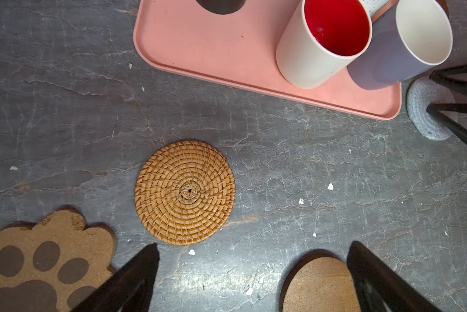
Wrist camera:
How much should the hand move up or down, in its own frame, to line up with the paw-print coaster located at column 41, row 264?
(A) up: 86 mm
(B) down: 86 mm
B
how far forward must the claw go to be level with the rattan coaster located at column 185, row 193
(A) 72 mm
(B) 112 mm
B
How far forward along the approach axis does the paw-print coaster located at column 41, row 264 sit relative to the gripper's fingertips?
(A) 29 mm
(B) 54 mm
B
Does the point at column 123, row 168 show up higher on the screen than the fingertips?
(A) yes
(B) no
A
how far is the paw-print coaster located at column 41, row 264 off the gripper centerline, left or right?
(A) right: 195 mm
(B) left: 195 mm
B
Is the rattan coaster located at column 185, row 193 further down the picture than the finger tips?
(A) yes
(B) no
B
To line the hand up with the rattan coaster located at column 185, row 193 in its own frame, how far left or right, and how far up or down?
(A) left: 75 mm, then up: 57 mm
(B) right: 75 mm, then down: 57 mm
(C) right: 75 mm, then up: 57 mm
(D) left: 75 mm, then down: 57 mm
D
